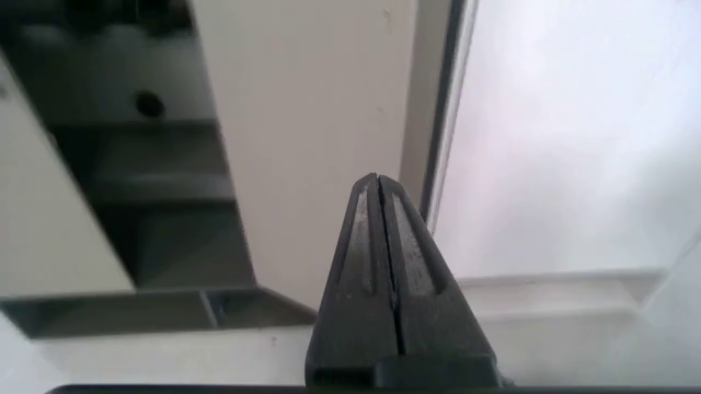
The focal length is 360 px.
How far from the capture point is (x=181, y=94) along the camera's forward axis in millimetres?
550

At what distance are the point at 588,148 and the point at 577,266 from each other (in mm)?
212

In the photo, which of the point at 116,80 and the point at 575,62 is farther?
the point at 116,80

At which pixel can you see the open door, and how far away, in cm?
(308,132), 33.2 cm

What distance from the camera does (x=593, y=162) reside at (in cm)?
41.7

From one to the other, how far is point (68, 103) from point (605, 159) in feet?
2.46

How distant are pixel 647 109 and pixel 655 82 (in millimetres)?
30

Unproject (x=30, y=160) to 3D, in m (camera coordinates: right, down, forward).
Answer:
(-0.339, -0.044, 0.378)

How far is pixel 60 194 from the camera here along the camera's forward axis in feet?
1.33

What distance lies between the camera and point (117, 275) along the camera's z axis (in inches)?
19.24

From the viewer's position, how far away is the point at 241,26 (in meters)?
0.29

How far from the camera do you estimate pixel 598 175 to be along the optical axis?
16.87 inches

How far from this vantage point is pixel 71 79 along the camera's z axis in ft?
1.73

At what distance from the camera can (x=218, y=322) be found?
55.9 centimetres

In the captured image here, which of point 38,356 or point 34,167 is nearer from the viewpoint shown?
point 34,167

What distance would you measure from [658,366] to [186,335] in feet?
2.50

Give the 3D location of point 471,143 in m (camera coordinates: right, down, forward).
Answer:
(0.132, -0.062, 0.389)
